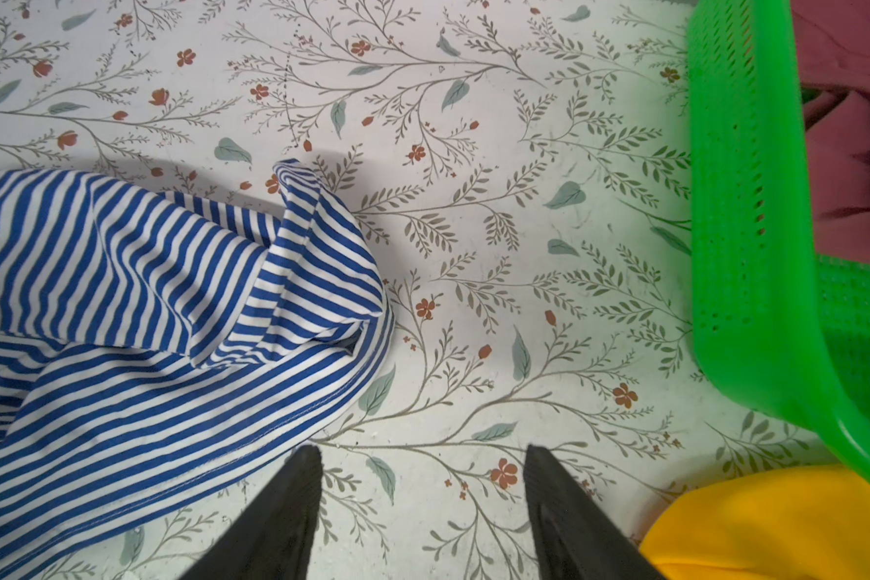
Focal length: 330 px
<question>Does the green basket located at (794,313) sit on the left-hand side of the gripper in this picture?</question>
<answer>No.</answer>
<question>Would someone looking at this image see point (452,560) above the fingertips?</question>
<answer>No.</answer>
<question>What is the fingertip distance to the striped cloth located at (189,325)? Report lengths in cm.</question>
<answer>Looks like 17 cm.</answer>
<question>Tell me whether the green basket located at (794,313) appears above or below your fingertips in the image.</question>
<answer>The green basket located at (794,313) appears above the fingertips in the image.</answer>
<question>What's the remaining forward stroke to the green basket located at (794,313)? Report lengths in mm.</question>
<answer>Roughly 50 mm.</answer>
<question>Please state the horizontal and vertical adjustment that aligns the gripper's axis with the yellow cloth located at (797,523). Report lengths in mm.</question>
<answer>You'd move 206 mm right and 105 mm down.</answer>
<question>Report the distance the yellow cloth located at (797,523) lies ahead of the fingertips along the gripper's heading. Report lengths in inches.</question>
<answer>Approx. 2 in.</answer>
